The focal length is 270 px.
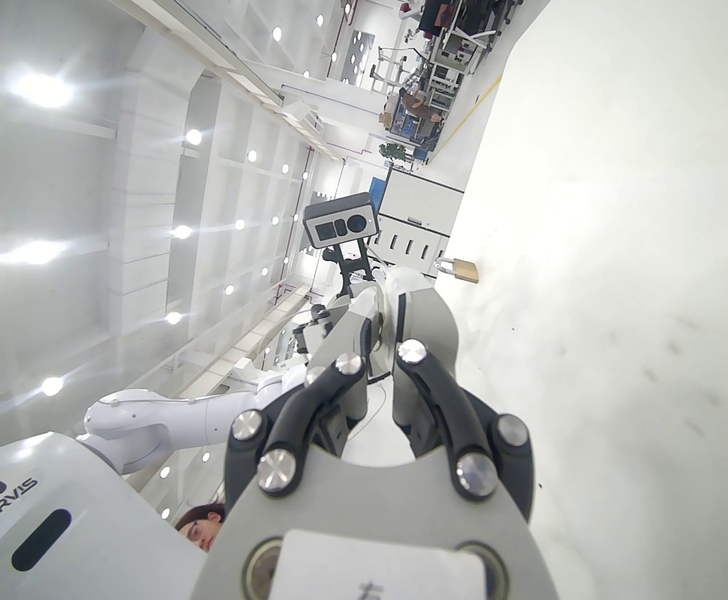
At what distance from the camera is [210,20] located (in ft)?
9.894

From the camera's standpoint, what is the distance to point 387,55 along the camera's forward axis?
19.309 ft

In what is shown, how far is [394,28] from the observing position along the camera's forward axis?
5611 mm

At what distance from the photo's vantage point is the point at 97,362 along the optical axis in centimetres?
311.8

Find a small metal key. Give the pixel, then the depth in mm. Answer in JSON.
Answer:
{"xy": [377, 328], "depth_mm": 119}

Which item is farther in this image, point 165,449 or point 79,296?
point 79,296

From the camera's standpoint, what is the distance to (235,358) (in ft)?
18.331

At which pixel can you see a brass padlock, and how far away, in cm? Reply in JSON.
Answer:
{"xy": [464, 268], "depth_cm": 41.0}

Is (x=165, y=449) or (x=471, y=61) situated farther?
(x=471, y=61)

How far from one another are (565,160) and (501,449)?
306 mm

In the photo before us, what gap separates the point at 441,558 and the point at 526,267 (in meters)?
0.289

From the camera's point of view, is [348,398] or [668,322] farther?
[668,322]

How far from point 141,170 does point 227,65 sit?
1807 millimetres

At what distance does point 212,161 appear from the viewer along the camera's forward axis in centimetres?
405.5

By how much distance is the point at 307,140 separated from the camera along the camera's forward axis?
20.704 feet

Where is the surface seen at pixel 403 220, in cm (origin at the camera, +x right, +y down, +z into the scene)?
(31.7, -62.9, 257.6)

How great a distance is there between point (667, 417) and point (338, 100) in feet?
21.200

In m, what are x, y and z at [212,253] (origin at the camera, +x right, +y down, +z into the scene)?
(-2.759, -0.598, 4.652)

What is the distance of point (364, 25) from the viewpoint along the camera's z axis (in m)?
5.665
